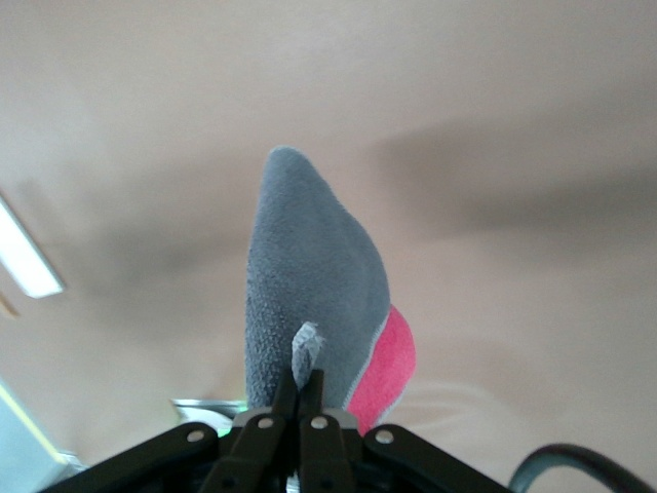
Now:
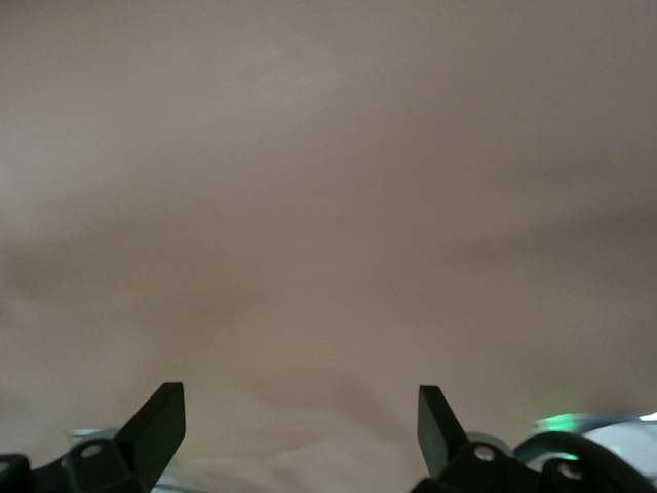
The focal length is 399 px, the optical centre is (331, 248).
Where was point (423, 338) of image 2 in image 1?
[604, 299]
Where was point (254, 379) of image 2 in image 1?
hidden
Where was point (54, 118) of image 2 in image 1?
[144, 47]
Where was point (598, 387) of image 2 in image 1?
out of view
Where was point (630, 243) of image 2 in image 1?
out of view
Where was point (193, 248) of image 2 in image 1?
hidden
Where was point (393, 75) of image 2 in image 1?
out of view
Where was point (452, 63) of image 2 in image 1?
out of view
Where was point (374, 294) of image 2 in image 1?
[545, 246]
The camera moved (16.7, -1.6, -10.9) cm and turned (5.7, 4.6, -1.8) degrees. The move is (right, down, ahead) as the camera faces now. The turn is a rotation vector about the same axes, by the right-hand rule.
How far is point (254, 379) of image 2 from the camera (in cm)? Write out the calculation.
Same point in image 1: hidden, so can't triangulate
Depth ≈ 76.6 cm
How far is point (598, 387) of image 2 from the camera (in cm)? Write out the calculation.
Same point in image 1: out of view, so can't triangulate
Depth ≈ 61.3 cm
